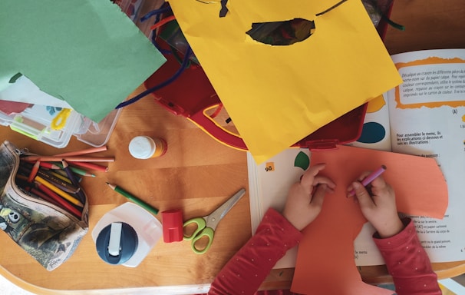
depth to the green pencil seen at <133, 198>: 770 millimeters
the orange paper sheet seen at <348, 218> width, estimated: 251 millimeters
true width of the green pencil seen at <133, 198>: 8 millimeters
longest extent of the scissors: 130 millimeters
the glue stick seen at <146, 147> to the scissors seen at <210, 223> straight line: 165 millimeters
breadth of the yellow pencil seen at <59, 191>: 7 millimeters
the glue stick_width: 35 millimeters
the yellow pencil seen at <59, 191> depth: 762 millimeters
